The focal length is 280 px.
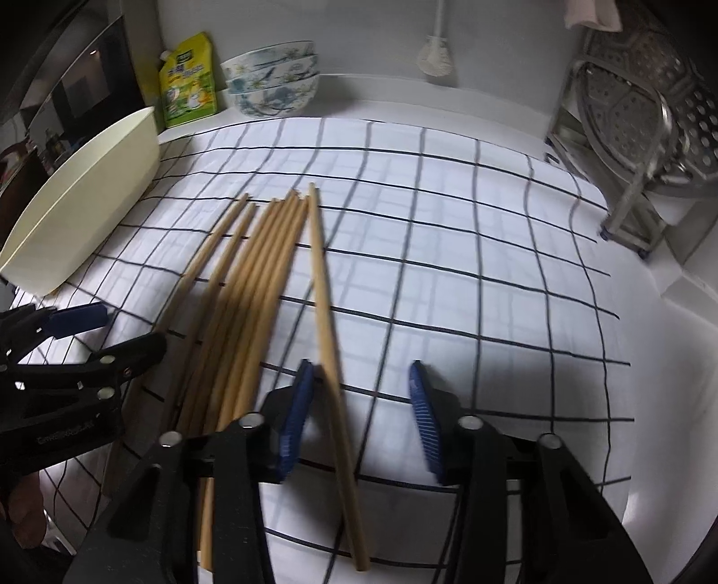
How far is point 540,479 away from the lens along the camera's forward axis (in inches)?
1.98

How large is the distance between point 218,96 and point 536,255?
1.724ft

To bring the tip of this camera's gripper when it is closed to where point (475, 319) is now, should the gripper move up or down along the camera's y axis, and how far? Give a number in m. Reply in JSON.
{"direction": "up", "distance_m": 0.030}

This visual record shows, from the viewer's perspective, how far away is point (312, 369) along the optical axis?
0.389 ft

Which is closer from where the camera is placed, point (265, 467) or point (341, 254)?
point (265, 467)

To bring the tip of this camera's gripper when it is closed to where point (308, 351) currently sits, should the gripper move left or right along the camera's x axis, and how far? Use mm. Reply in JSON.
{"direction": "left", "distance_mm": 27}

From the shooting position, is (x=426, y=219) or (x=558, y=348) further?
(x=426, y=219)

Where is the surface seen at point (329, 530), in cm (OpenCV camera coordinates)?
(-1.3, 9.6, 9.0)

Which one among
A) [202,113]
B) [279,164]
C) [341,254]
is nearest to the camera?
[341,254]

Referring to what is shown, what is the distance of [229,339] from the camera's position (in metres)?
0.13

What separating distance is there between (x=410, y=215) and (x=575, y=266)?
5.24 inches

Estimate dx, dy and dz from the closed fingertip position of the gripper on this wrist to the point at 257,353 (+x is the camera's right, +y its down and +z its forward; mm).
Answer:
(-53, -13, 1)

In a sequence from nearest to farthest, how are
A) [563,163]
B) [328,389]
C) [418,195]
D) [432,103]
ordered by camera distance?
[328,389] → [418,195] → [563,163] → [432,103]

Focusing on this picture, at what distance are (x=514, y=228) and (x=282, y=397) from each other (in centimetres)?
19.1

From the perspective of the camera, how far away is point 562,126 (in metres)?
0.26

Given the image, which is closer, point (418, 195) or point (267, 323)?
point (267, 323)

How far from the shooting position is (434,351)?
0.13 m

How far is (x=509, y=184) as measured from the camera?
0.19 m

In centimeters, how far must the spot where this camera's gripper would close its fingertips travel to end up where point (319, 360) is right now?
2.4

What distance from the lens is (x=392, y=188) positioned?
200mm

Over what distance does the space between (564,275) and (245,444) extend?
20.8 centimetres

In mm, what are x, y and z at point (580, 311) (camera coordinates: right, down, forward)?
(146, 4, 140)

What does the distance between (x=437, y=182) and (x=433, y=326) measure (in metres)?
0.13

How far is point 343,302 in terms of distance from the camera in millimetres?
148

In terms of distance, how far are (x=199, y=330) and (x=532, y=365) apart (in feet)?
0.61

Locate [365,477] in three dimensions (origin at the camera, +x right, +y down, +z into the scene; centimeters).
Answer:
(0.2, 7.4, 10.3)

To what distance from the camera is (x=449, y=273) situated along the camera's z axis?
15.7 centimetres
